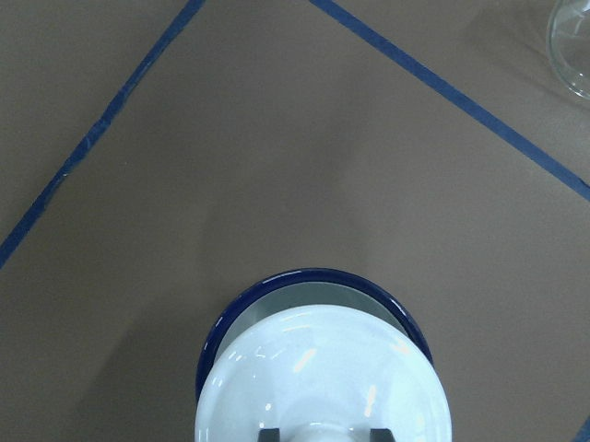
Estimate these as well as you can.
How far back from the lens is the point at (x=525, y=370), in centimeters? Roughly is fine. Digits only.
=> 30
How far back from the lens is the lid at (x=322, y=382), in centimeters? Roughly is fine. Digits only.
=> 17
How far back from the lens is the point at (x=68, y=103), in centimeters? Roughly is fine. Digits only.
=> 31
How far back from the lens is the point at (x=99, y=87), in centimeters? Roughly is fine. Digits only.
=> 31
How far back from the lens is the point at (x=226, y=85), in centimeters? Roughly is fine. Digits only.
=> 31
How far back from the lens is the point at (x=17, y=75), in centimeters? Roughly is fine. Digits only.
=> 31
Report the depth value at the point at (x=107, y=425). Measure in centimeters. Roughly is fine. Digits only.
=> 29
